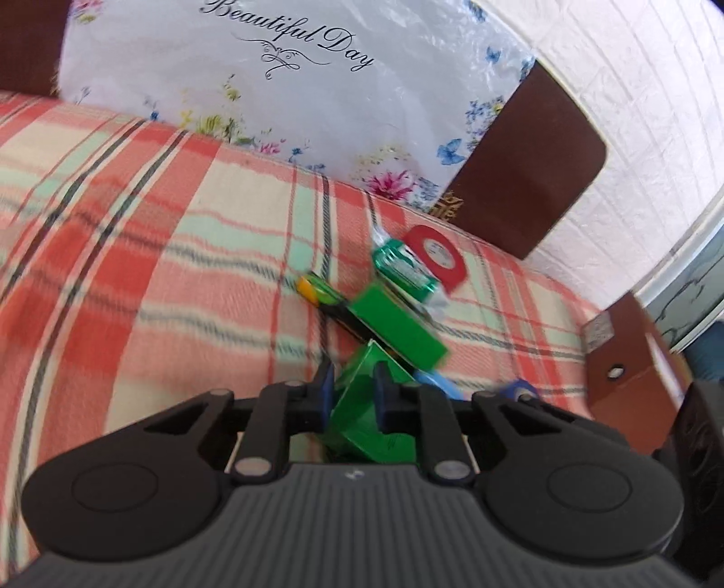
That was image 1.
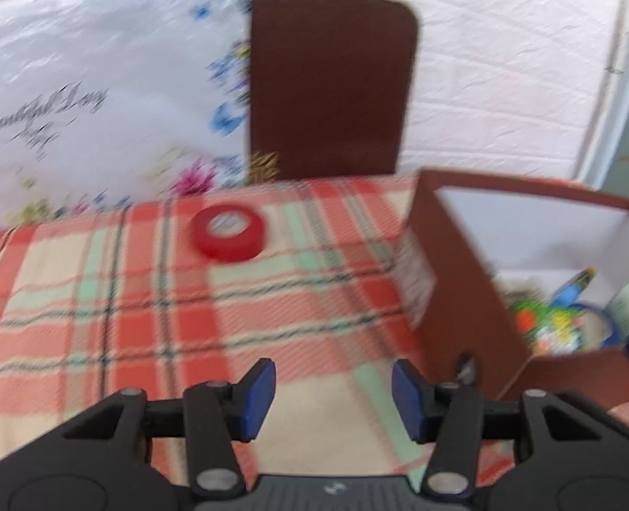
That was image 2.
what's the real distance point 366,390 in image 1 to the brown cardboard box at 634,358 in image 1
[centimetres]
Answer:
36.0 centimetres
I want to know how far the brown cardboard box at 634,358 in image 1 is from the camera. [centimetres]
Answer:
29.0 centimetres
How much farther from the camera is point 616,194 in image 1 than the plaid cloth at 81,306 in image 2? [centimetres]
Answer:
16.0 centimetres
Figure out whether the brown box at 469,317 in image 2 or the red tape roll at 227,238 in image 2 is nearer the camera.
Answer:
the brown box
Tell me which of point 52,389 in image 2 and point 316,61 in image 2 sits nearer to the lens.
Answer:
point 52,389 in image 2
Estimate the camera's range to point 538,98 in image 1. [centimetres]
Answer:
29.9 centimetres
